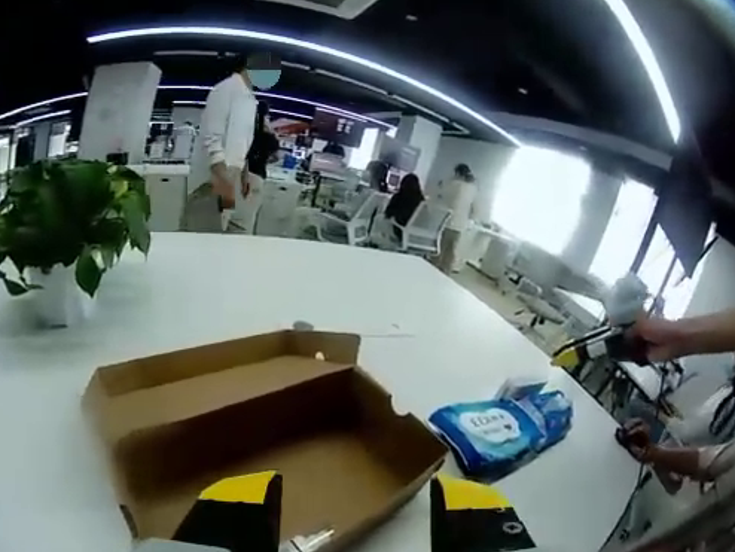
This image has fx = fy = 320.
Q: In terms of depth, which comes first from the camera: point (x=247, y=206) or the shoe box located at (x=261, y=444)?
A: the shoe box located at (x=261, y=444)
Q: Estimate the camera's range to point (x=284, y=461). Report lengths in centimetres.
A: 29.4 cm
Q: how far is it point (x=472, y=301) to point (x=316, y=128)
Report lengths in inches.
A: 103.3 in
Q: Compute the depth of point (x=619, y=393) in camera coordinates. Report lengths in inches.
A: 60.4 in
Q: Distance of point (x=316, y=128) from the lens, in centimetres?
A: 292.3 cm
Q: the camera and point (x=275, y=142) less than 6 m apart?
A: yep
